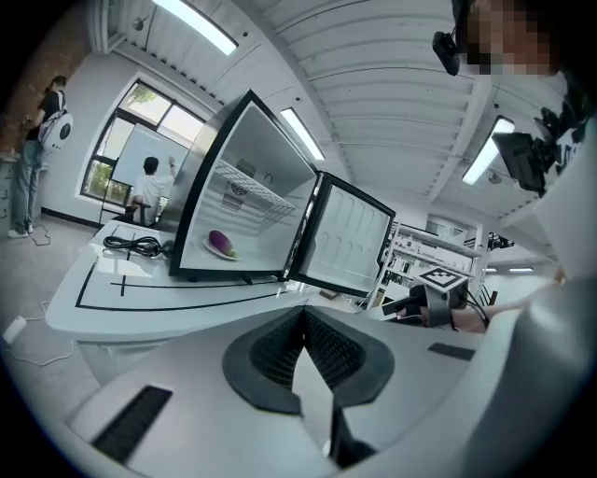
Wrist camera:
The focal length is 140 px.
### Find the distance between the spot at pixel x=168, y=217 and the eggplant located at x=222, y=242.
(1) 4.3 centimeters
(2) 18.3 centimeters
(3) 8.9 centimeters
(2) 18.3 centimeters

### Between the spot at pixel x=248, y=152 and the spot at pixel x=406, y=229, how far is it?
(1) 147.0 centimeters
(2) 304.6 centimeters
(2) 304.6 centimeters

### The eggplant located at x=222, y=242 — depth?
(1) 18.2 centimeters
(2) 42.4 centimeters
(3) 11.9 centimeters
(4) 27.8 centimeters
(2) 42.4 centimeters

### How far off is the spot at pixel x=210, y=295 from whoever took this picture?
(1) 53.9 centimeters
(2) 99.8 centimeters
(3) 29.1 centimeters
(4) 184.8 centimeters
(3) 29.1 centimeters

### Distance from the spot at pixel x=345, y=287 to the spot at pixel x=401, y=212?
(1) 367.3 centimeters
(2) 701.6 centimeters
(1) 367.3 centimeters

